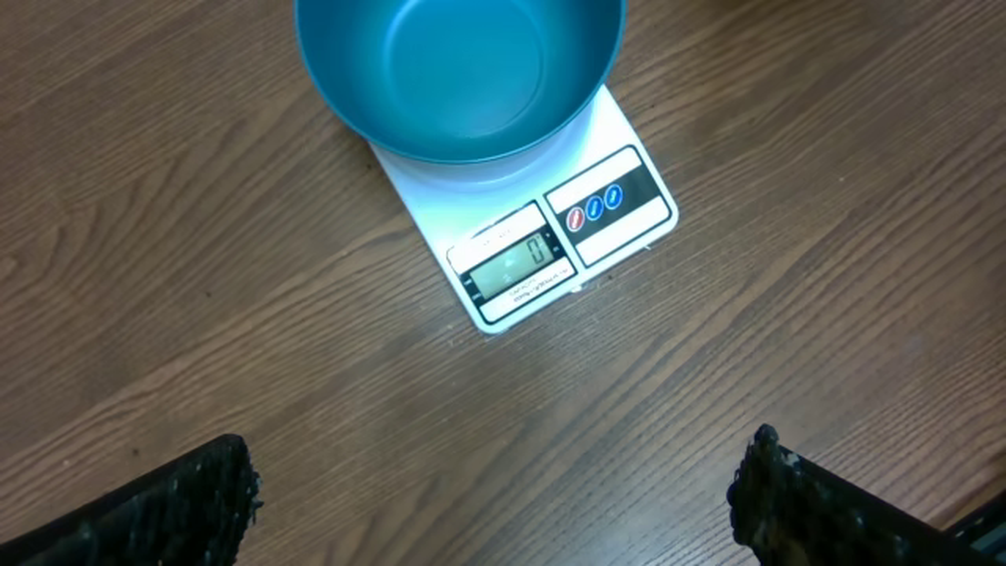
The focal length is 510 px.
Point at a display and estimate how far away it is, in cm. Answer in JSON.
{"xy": [528, 257], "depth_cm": 33.0}
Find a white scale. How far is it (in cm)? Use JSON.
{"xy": [532, 219], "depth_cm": 32.9}
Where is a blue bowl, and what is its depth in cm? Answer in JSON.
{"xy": [456, 77], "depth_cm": 32.1}
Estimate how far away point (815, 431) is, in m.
0.337
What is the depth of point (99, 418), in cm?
34.1
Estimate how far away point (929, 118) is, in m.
0.352
